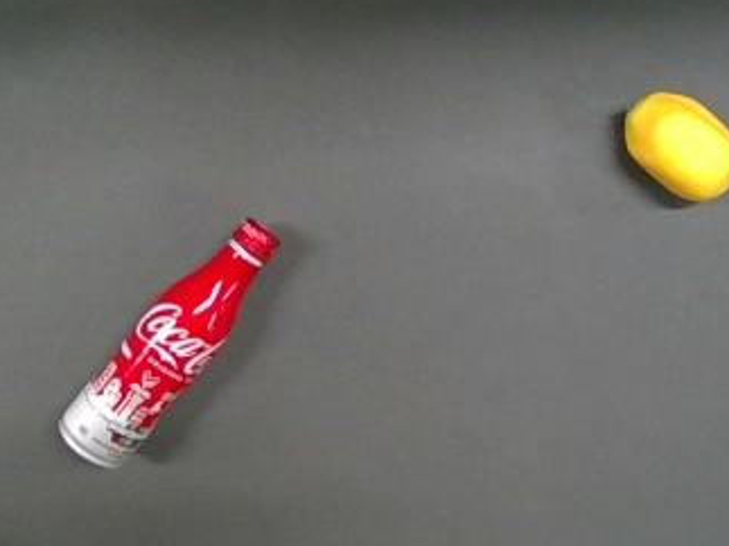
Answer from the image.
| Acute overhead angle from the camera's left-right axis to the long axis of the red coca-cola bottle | 50° |
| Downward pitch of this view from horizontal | 85° |
